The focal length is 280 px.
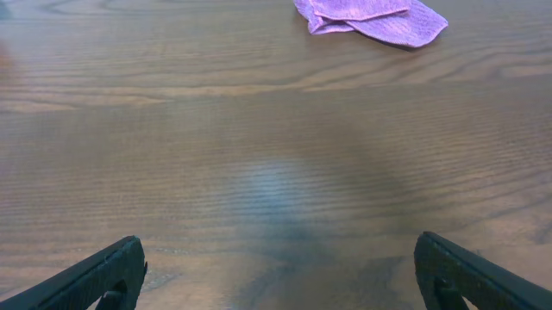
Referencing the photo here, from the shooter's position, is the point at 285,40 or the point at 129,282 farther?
the point at 285,40

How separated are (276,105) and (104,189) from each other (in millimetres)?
176

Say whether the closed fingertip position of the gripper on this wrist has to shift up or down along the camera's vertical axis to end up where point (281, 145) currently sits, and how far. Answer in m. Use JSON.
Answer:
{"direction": "up", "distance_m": 0.042}

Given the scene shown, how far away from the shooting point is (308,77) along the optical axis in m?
0.32

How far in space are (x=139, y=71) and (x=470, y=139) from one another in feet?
1.19

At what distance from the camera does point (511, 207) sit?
0.21 meters

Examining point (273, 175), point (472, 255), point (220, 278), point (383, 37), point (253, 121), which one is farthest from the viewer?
point (383, 37)

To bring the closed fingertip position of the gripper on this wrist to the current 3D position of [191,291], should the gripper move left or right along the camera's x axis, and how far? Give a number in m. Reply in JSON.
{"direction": "left", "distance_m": 0.055}

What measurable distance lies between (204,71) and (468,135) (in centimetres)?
28.4

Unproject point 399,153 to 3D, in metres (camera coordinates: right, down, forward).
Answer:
(0.113, 0.000, 0.249)

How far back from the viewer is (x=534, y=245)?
19.7cm

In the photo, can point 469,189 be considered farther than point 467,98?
No

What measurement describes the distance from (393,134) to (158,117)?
9.19 inches

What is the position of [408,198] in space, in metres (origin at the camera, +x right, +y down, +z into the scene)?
(0.108, 0.036, 0.223)

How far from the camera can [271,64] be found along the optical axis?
13.07 inches

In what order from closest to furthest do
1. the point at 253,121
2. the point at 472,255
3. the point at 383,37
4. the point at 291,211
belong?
the point at 472,255 < the point at 291,211 < the point at 253,121 < the point at 383,37

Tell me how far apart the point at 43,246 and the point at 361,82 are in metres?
0.33

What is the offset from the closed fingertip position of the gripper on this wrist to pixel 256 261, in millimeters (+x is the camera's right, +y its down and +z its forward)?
(-12, 42, 103)

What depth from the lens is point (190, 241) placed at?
0.21 meters

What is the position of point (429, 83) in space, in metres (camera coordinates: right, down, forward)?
(0.171, -0.077, 0.303)

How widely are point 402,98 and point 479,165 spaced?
96mm

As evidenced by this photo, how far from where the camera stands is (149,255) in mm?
203

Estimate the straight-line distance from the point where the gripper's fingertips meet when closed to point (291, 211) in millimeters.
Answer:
126

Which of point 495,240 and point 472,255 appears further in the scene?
point 495,240

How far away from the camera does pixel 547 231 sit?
0.666ft

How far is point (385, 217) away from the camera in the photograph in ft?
0.70

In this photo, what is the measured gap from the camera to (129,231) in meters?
0.21
